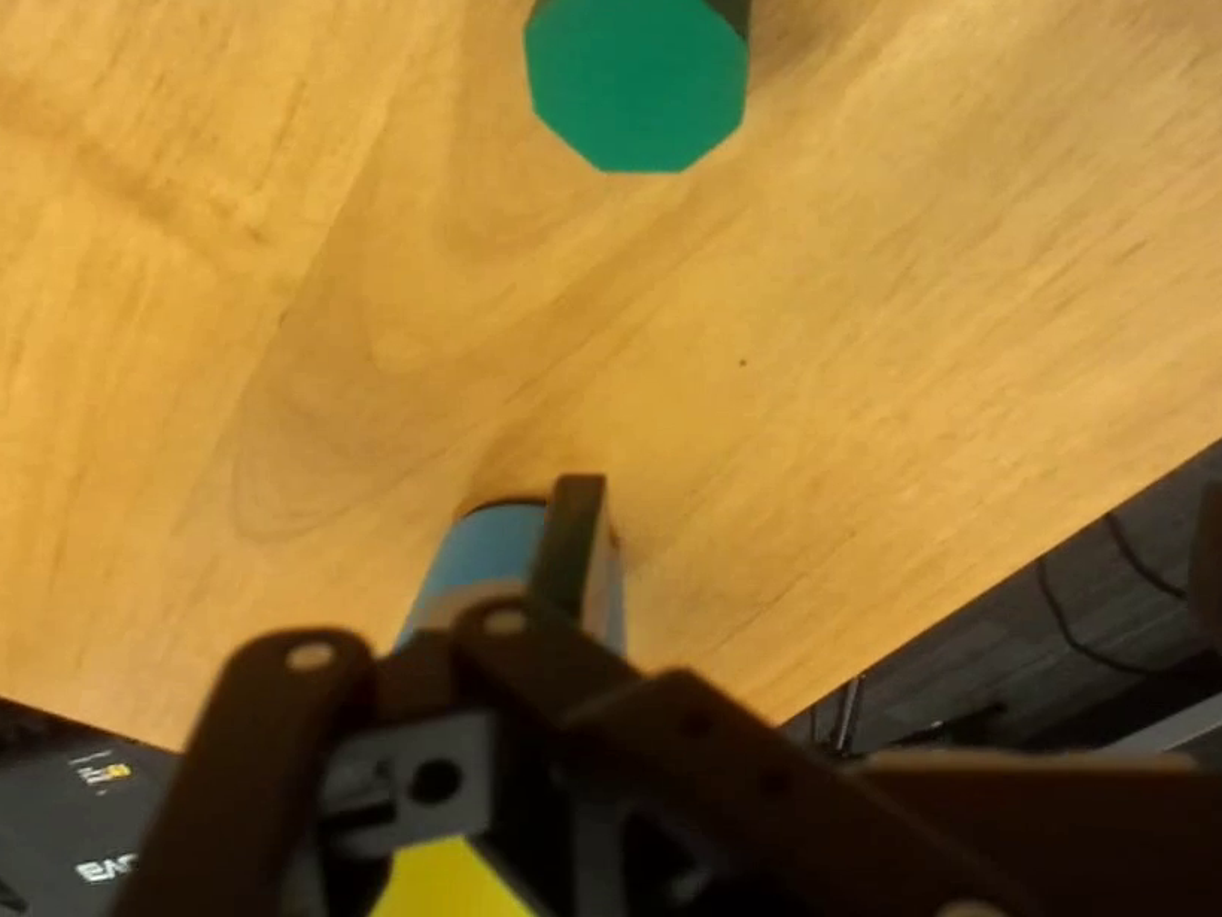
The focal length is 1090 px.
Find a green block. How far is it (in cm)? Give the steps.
Pixel: (637, 21)
Edge pixels: (528, 23), (747, 34)
Apparent span = √((747 - 528)² + (34 - 23)²) = 219 px
Actual span ≈ 3.6 cm
Distance = focal length · actual span / apparent span = 1090 · 3.6 / 219 = 17.9 cm
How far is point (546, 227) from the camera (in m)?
0.252
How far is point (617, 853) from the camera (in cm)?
9.7
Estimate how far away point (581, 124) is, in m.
0.189
